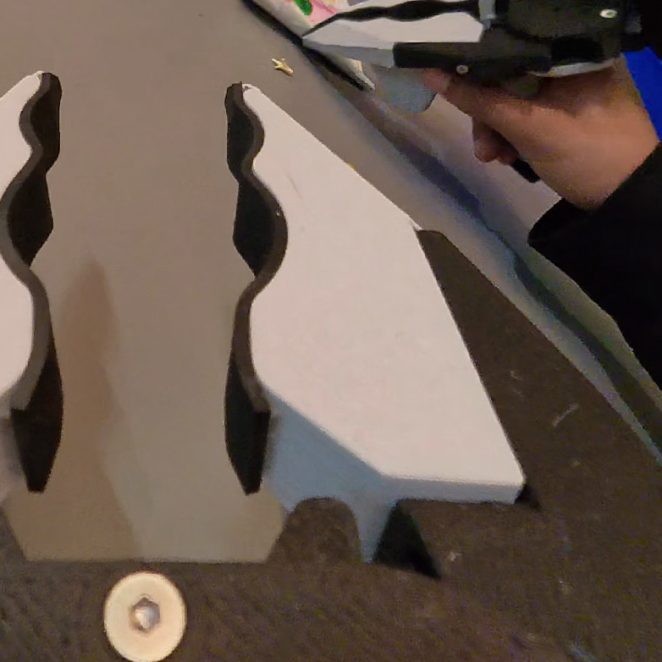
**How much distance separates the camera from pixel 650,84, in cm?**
56.3 centimetres

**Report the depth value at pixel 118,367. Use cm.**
19.5 centimetres

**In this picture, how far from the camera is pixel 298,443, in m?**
0.076 metres

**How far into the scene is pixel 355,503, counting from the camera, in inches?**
2.9 inches

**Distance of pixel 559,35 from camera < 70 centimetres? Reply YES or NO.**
YES

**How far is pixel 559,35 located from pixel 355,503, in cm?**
29.9 centimetres

